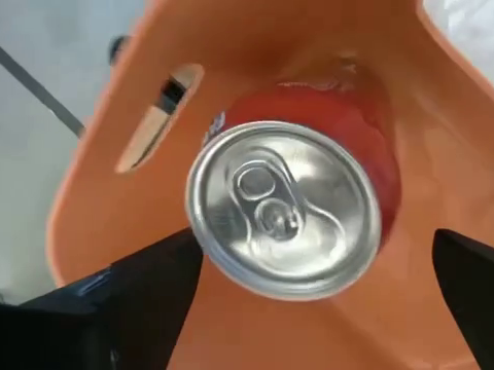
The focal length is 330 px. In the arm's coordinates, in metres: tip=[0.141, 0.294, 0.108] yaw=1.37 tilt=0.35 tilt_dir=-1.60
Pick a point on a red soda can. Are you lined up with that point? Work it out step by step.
Red soda can: at (295, 200)
Spot straight below the gripper: (308, 246)
Gap right in the image ≈ -0.001 m
Gap up in the image ≈ 0.021 m
Image right, in the arm's axes = (cos(yaw), sin(yaw)) = (cos(1.37), sin(1.37)) = (0.199, 0.980)
Image up, in the arm's axes = (-sin(yaw), cos(yaw)) = (-0.980, 0.199)
Move = gap right × image right + gap up × image up = -0.001 × (0.199, 0.980) + 0.021 × (-0.980, 0.199) = (-0.021, 0.003) m
New position = tip + move = (0.141, 0.294) + (-0.021, 0.003) = (0.120, 0.297) m
Distance to move = √((-0.021)² + 0.003²) = 0.021 m
Lined up (within 0.02 m)? 0.021 ≥ 0.02, so no
